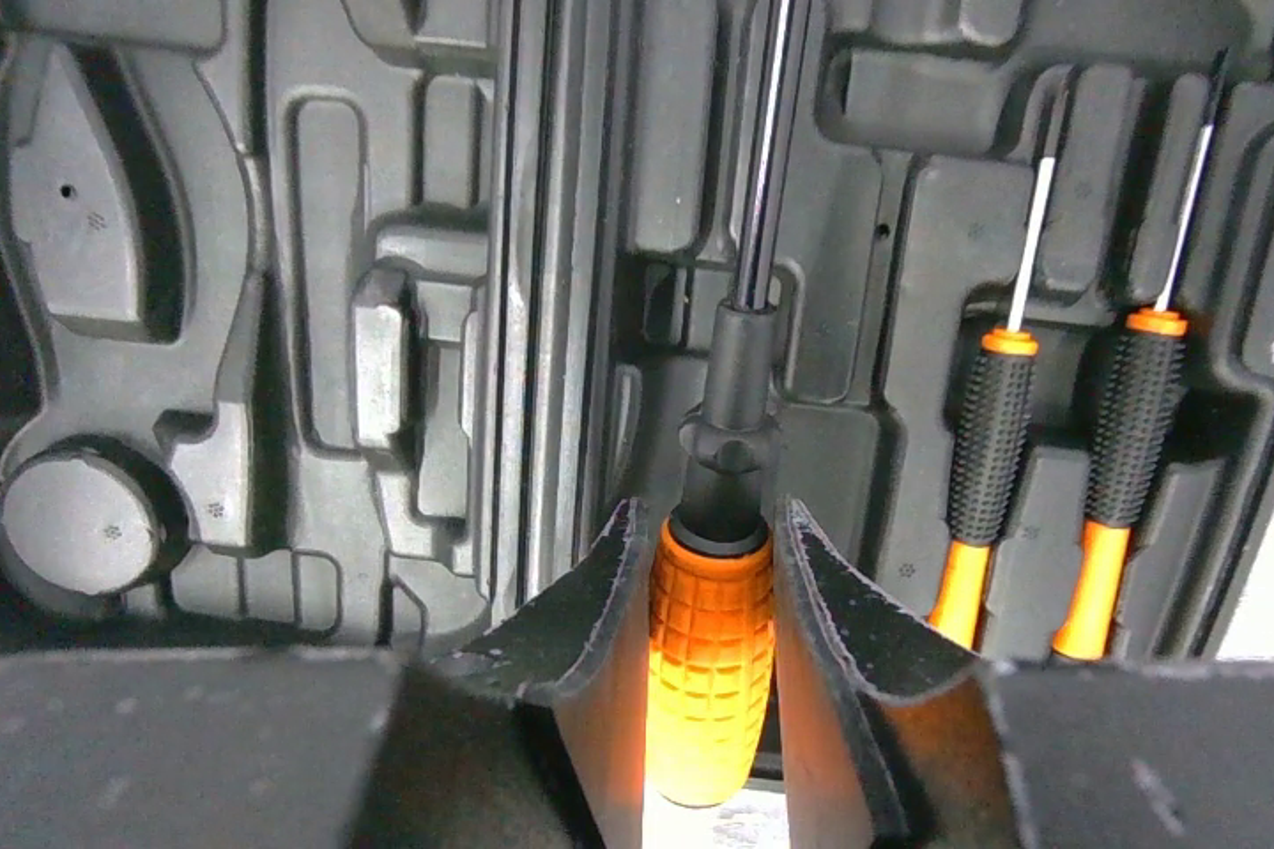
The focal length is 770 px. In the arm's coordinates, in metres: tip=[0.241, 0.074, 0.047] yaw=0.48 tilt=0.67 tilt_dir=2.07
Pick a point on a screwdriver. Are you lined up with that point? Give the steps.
Screwdriver: at (1142, 397)
Spot straight below the gripper: (717, 515)
Gap right in the image: about 0.088 m
Gap up in the image: about 0.021 m
Image right, in the arm's axes = (cos(yaw), sin(yaw)) = (cos(0.48), sin(0.48)) = (0.887, 0.462)
Image up, in the arm's axes = (-sin(yaw), cos(yaw)) = (-0.462, 0.887)
Move = gap right * image right + gap up * image up = 0.088 * (0.887, 0.462) + 0.021 * (-0.462, 0.887) = (0.068, 0.059) m
Goal = tip + move = (0.241, 0.074) + (0.068, 0.059) = (0.309, 0.133) m
Length of the move = sqrt(0.068^2 + 0.059^2) = 0.090 m
Lined up (within 0.02 m)? 0.090 >= 0.02, so no
